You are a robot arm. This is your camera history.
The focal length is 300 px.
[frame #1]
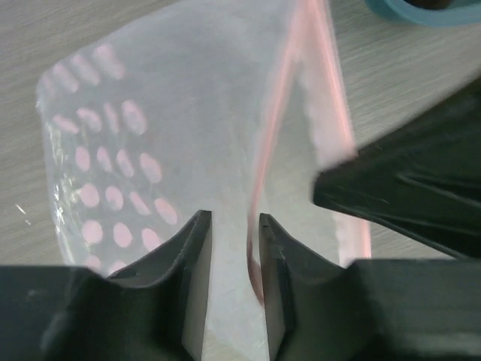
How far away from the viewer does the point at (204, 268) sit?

11.5 cm

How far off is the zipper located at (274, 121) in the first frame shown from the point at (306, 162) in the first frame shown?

6.3 cm

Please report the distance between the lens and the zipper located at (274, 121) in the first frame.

35.3 cm

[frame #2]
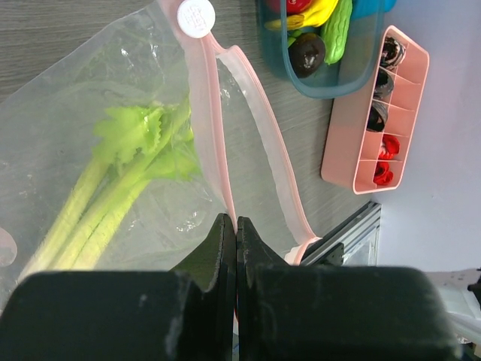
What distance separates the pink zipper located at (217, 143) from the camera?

17.3 cm

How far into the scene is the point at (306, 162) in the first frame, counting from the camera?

36.2 cm

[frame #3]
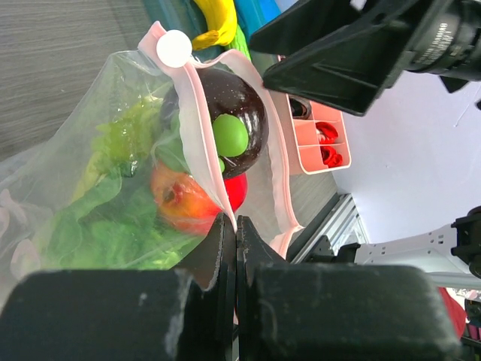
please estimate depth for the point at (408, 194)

80.8 cm

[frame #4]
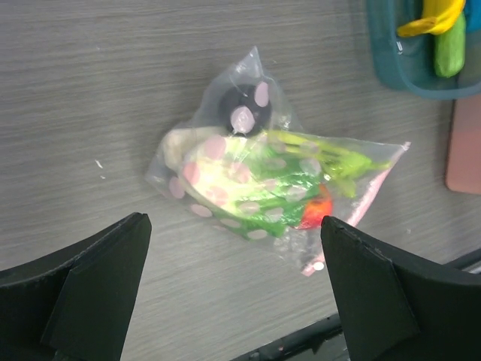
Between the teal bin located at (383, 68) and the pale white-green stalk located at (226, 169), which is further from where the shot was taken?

the teal bin

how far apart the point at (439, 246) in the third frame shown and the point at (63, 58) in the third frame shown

61.1 cm

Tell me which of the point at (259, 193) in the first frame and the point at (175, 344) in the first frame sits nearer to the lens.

the point at (175, 344) in the first frame

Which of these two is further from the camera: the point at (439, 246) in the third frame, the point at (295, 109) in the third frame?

the point at (295, 109) in the third frame

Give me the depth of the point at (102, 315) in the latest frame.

9.7 cm

